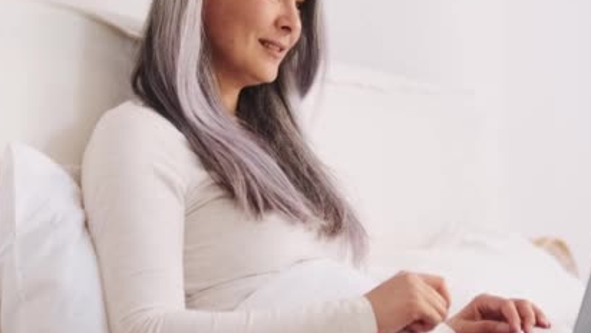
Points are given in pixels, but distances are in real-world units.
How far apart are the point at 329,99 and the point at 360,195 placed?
0.61ft

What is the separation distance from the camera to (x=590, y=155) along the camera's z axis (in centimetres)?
339

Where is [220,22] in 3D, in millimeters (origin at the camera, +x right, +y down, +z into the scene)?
(-111, -213, 1575)

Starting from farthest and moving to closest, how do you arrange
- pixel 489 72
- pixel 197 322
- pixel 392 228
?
pixel 489 72 > pixel 392 228 > pixel 197 322

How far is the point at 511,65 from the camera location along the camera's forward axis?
306cm

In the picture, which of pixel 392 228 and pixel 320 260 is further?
pixel 392 228

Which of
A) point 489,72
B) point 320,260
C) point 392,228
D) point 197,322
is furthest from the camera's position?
point 489,72

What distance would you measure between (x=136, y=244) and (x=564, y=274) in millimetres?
993

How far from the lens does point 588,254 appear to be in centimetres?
335

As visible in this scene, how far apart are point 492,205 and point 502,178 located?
0.50 meters

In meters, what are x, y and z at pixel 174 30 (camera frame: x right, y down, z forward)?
(-0.17, -0.19, 1.49)

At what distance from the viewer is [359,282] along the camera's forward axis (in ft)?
4.50

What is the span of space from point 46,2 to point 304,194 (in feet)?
1.49

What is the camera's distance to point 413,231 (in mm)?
2111

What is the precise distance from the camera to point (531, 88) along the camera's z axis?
3134 mm

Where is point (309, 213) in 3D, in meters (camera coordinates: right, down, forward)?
(0.02, 0.06, 1.46)

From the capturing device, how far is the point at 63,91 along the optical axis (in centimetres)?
141

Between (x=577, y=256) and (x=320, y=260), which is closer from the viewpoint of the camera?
(x=320, y=260)

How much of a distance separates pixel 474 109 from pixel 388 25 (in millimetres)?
301

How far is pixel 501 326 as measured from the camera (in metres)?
1.30

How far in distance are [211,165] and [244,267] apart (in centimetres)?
14

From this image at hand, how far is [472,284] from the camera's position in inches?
65.6
